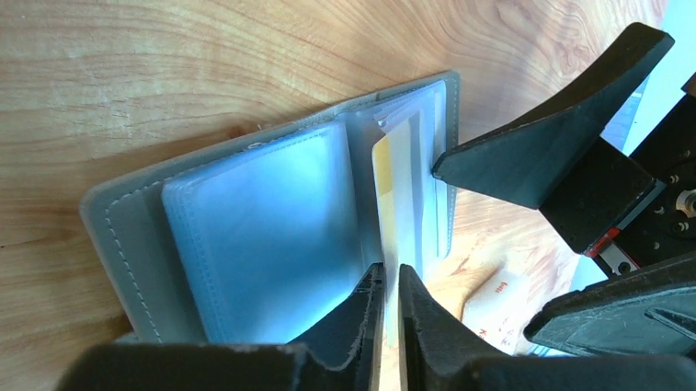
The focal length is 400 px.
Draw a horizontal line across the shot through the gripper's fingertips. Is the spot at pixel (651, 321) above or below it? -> below
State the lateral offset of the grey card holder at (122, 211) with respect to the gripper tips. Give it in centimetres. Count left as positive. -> +5.9
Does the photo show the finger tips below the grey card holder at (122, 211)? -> yes
